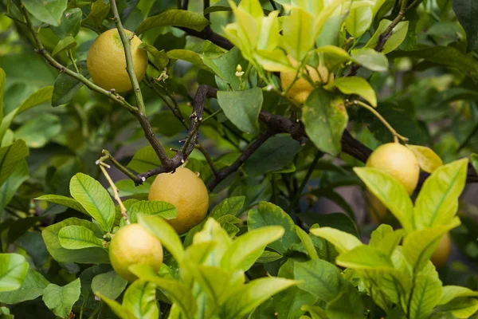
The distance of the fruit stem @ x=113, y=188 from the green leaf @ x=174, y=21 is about 228 millimetres.
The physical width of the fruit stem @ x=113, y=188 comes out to 4 millimetres.
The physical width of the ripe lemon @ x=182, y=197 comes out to 65 millimetres.
